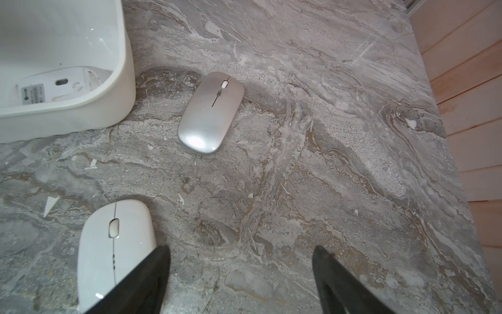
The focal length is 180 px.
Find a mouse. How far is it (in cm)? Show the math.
Pixel: (213, 105)
Edges: (192, 149), (228, 75)
Apparent span = sqrt((228 - 192)^2 + (149 - 75)^2) = 82 px
Real span ≈ 10.7 cm
Depth = focal length * real span / apparent span = 180 * 10.7 / 82 = 23.5 cm
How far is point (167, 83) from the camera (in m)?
0.24
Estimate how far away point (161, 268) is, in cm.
8.6
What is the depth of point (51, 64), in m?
0.22
